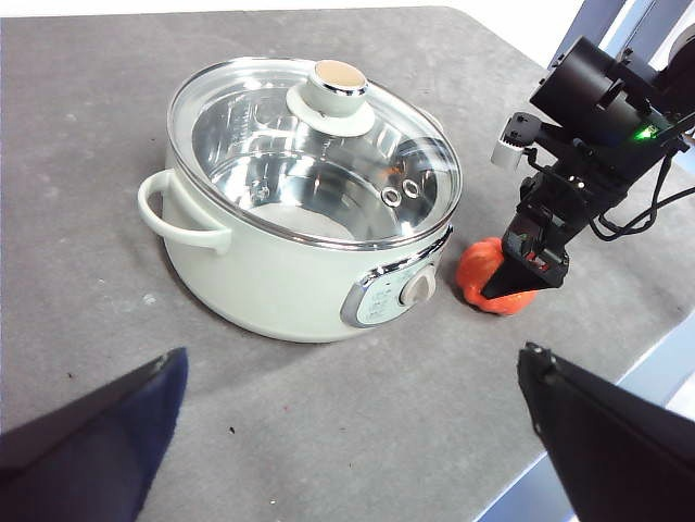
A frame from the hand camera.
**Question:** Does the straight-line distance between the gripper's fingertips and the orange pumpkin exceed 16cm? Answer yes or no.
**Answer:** Yes.

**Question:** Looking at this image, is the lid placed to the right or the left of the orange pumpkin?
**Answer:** Left.

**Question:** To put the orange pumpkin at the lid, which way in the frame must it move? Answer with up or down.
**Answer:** Up.

